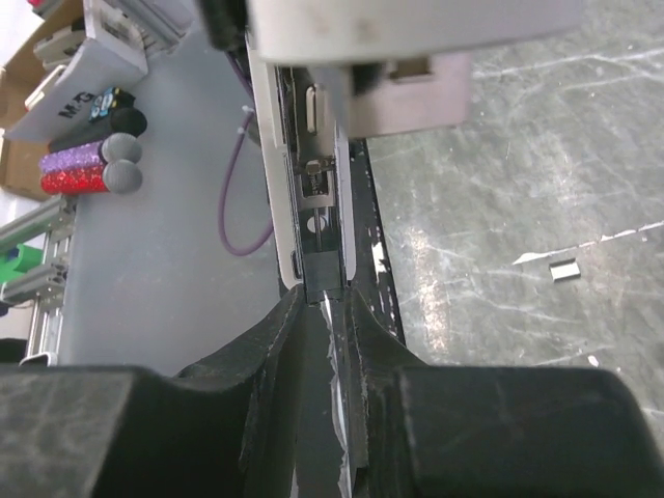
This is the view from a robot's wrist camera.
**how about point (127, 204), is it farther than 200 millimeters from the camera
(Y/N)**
Y.

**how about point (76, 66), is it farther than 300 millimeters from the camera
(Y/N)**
Y.

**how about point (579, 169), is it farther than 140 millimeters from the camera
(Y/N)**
Y.

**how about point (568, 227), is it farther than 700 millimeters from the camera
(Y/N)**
N.

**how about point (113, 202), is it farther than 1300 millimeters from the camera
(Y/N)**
N.

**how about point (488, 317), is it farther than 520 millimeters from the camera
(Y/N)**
N.

